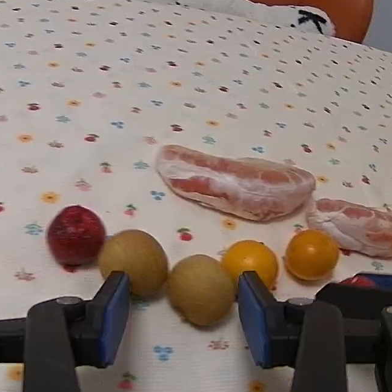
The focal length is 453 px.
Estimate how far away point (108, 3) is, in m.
0.41
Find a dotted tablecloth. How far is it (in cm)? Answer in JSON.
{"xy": [9, 109], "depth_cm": 25.0}
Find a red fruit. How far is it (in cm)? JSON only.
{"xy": [76, 237], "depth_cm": 17.3}
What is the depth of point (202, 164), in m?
0.23
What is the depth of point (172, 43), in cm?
37.2
